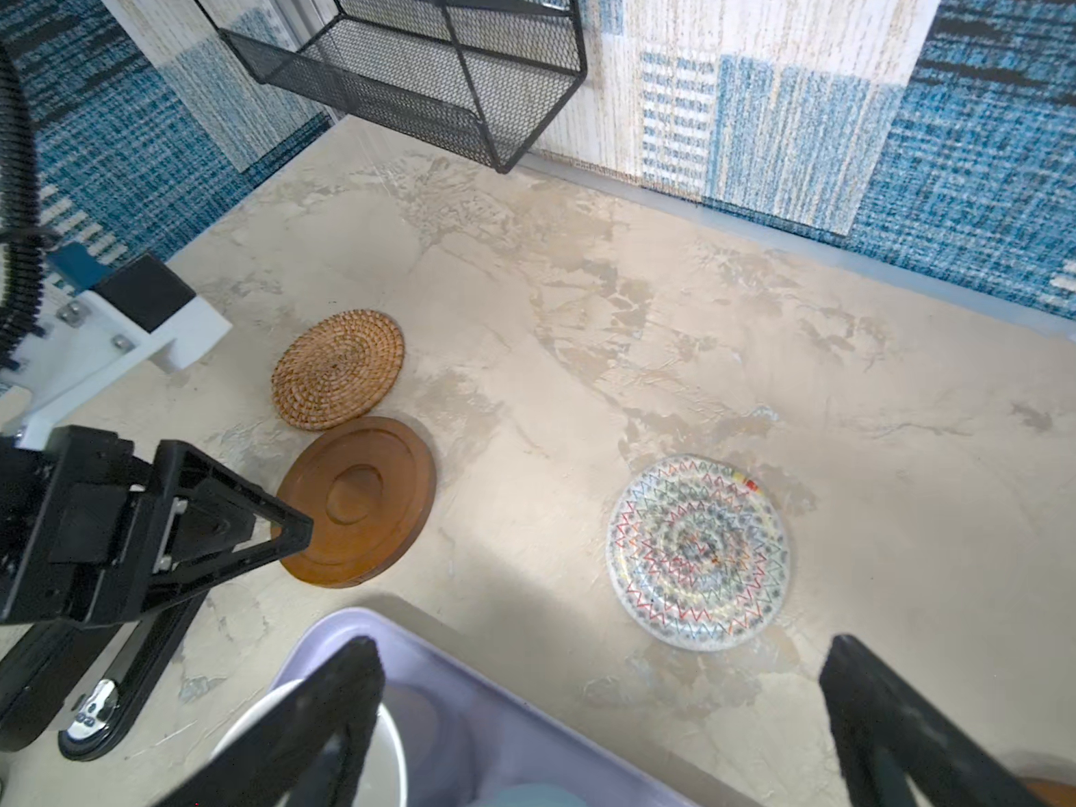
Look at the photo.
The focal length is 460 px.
between the round tan rattan coaster at (339, 366) and the whitish lacy coaster at (695, 540) which is further from camera
The round tan rattan coaster is further.
will need to grip the whitish lacy coaster at (695, 540), how wide is it
Roughly is fine.
0.10 meters
